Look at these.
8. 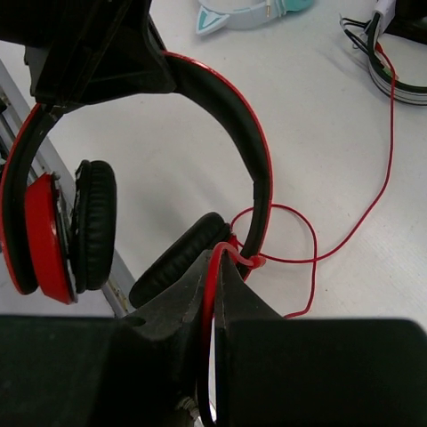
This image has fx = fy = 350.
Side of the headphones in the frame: left.
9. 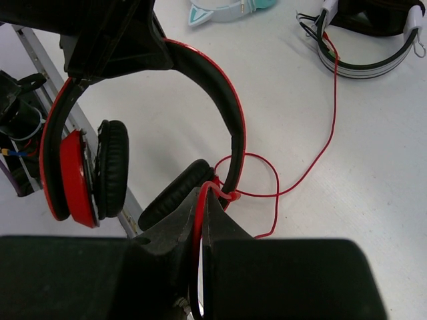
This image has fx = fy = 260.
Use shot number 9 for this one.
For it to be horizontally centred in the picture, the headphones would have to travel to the right.
